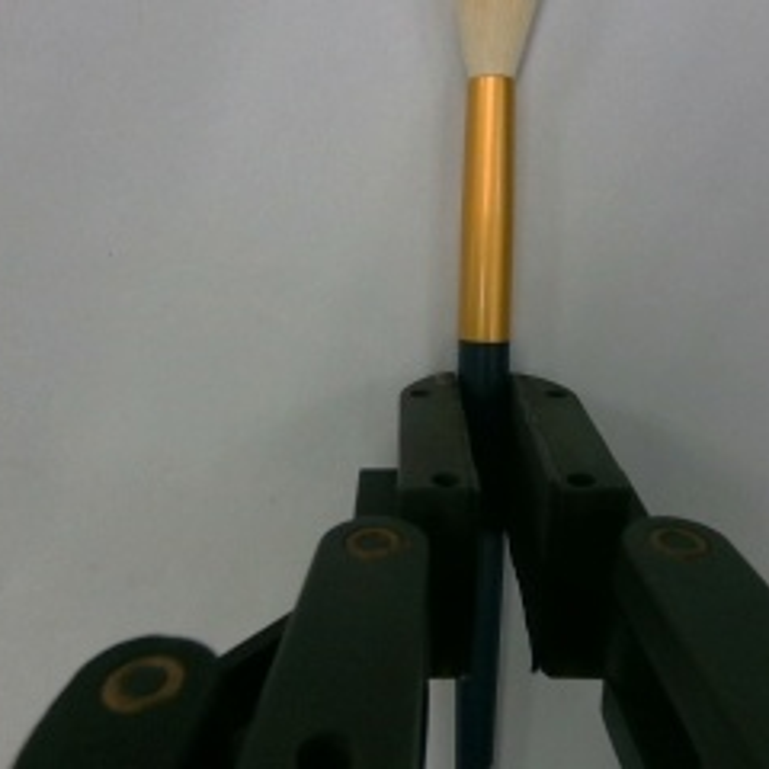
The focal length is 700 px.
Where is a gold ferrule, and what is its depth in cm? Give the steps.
Location: (485, 241)
Edges: (485, 78), (485, 341)
Size in pixels = 341 - 78 = 263 px
True size ≈ 3.7 cm
Distance = focal length * true size / size in pixels = 700 * 3.7 / 263 = 9.8 cm
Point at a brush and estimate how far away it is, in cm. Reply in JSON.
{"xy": [485, 200], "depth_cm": 10.1}
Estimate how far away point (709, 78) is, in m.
0.100
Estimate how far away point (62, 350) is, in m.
0.109
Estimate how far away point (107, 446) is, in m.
0.113
